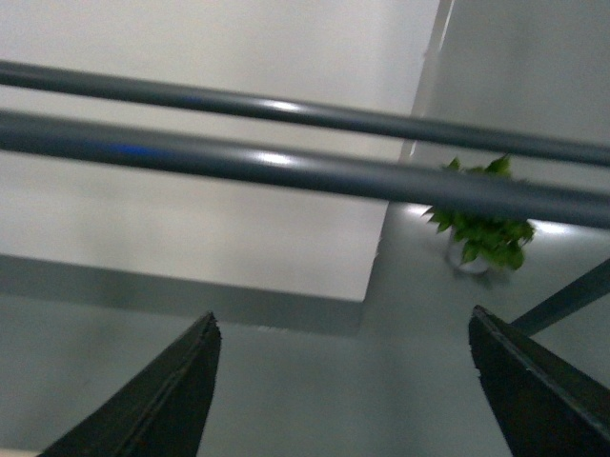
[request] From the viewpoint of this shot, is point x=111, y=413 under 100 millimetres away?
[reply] Yes
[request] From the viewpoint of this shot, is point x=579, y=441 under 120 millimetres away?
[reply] Yes
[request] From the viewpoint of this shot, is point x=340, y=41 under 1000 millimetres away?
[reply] Yes
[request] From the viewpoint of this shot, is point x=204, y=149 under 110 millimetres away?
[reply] No
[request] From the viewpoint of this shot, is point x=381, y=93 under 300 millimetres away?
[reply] No
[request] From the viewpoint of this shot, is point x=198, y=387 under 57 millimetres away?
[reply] No
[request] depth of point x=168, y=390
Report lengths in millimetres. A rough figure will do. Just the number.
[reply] 70
